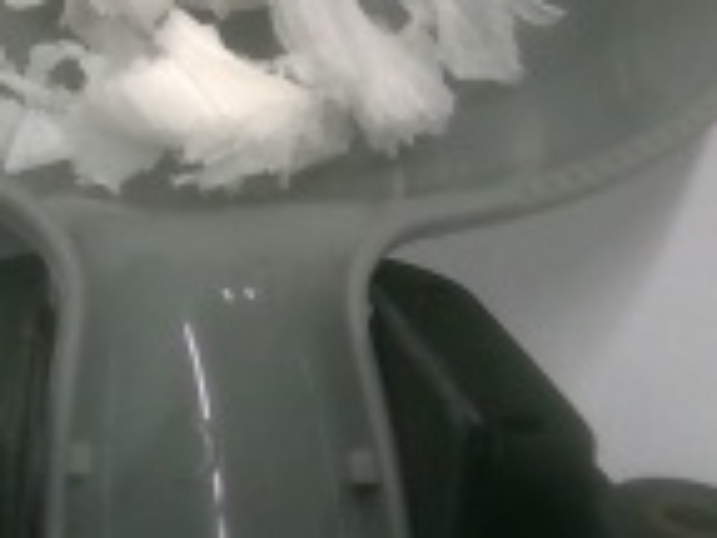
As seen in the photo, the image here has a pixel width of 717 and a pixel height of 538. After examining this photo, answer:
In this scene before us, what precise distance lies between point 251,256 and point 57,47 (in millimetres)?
32

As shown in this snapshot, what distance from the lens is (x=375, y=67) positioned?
0.367 feet

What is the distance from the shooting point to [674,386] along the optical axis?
0.497 ft

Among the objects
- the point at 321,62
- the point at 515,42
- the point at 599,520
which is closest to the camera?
the point at 599,520

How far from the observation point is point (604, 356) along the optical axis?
0.149 m

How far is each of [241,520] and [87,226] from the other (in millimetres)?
30

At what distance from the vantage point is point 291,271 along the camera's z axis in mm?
91

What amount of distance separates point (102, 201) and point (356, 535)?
38 millimetres

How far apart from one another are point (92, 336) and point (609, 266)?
92 mm

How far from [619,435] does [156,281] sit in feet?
0.251

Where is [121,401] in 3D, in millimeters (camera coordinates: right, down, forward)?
(-18, 10, 80)

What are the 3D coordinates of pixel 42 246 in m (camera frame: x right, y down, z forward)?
(-0.026, -0.002, 0.085)

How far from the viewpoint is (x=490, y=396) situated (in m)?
0.077

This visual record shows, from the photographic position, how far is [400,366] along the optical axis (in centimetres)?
8.3

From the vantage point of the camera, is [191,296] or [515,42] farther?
[515,42]

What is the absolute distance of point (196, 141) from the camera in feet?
0.325

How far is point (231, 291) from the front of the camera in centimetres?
8.8

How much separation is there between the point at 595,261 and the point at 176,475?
93mm

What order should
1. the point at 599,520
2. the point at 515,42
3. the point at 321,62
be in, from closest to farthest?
the point at 599,520 → the point at 321,62 → the point at 515,42

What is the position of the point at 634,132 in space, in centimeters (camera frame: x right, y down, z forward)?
(2.5, -1.3, 11.2)

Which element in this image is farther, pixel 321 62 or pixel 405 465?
pixel 321 62

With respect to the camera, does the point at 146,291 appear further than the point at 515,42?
No

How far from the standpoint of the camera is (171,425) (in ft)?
0.258
